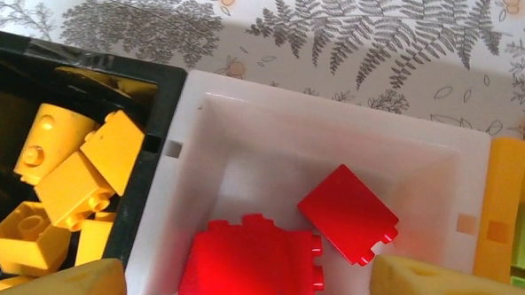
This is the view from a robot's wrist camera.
Prompt: As viewed from the wrist camera, by how much is the black bin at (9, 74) above or below the gripper's line in cm?
Response: 2.7 cm up in the wrist view.

Prompt: How far is it, along the gripper's heading, from the fingertips to the black bin in cm?
Response: About 11.1 cm, forward only.

Prompt: Report the depth value at the red lego at (350, 216). Measure in cm.
Response: It's about 16.7 cm away.

Prompt: Where is the black bin left-right relative to the gripper fingers, and how far in cm?
Response: Maybe 12.5 cm to the left.

Prompt: Give the horizontal offset in the image from the fingertips to the red lego at (350, 216). Measure in cm.
Response: Should be 5.1 cm to the right.

